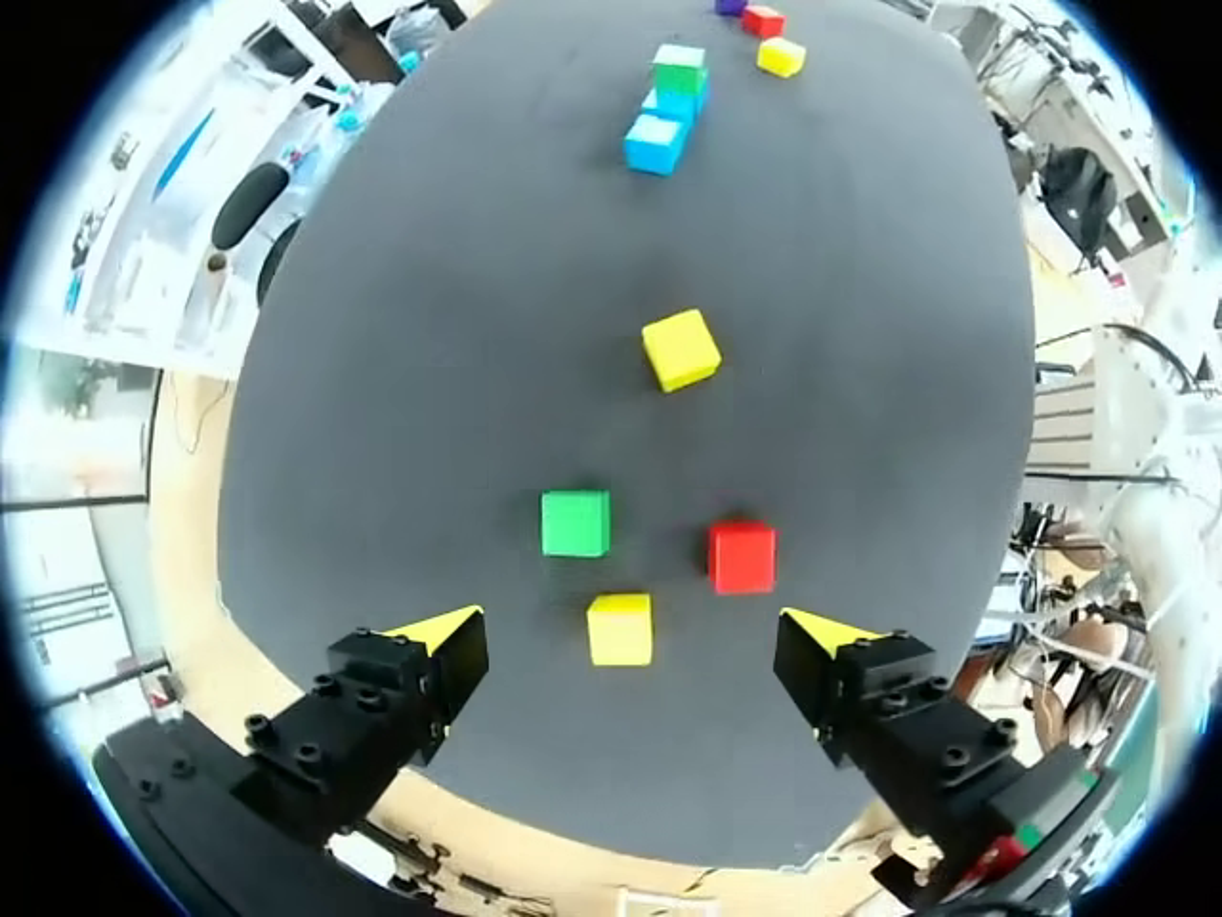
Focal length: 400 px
The distance between the camera and the loose green cube comes out to 191 mm.
The physical width of the loose green cube comes out to 34 mm.
